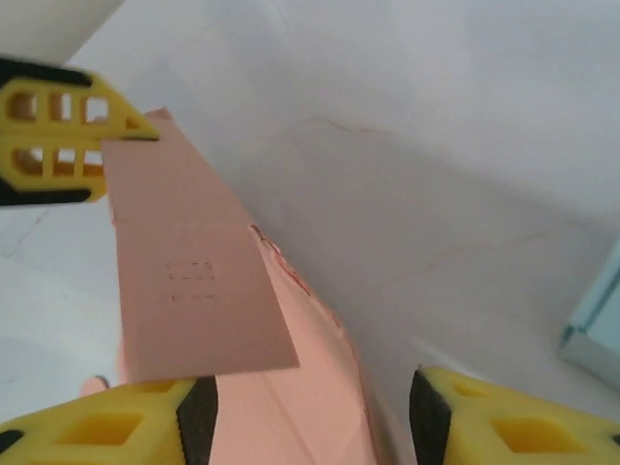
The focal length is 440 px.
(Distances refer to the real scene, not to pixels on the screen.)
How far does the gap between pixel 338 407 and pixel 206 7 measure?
1.495 ft

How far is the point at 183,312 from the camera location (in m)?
0.093

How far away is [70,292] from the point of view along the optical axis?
366mm

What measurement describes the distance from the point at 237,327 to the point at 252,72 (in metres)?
0.358

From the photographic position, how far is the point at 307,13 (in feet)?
1.366

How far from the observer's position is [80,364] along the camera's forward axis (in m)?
0.327

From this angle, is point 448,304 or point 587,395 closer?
point 587,395

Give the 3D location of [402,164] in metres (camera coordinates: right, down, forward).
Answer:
(0.063, -0.046, 0.299)

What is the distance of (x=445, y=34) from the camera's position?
338mm

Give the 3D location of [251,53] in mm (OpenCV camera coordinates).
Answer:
(-57, -173, 421)

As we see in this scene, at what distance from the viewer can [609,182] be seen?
242mm

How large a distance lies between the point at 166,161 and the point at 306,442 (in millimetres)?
167

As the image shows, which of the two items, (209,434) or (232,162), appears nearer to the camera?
(209,434)

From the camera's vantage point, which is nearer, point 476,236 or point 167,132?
point 167,132

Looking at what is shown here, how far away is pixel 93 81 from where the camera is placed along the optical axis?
6.45 inches

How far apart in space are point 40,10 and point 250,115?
0.421 metres

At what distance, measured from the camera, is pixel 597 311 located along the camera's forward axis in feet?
0.588

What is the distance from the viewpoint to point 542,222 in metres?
0.246

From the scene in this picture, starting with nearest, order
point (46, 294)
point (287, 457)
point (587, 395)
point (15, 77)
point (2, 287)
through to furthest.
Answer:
1. point (15, 77)
2. point (587, 395)
3. point (287, 457)
4. point (46, 294)
5. point (2, 287)

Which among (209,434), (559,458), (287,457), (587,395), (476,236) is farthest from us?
(476,236)

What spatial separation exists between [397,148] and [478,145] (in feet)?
0.176

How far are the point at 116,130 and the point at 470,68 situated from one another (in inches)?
9.92

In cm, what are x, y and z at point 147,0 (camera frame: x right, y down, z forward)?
(-21.0, -30.0, 55.7)
